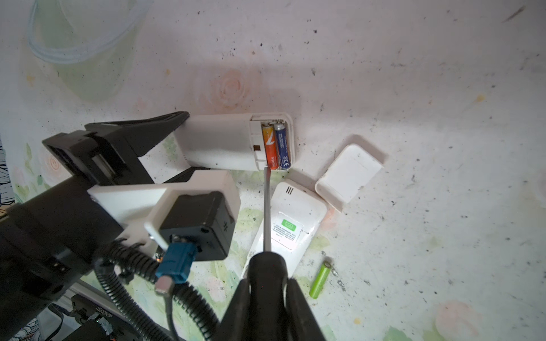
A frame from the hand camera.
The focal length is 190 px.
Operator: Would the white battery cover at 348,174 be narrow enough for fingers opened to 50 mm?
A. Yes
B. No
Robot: A
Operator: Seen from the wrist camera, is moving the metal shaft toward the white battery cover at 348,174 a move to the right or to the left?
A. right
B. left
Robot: A
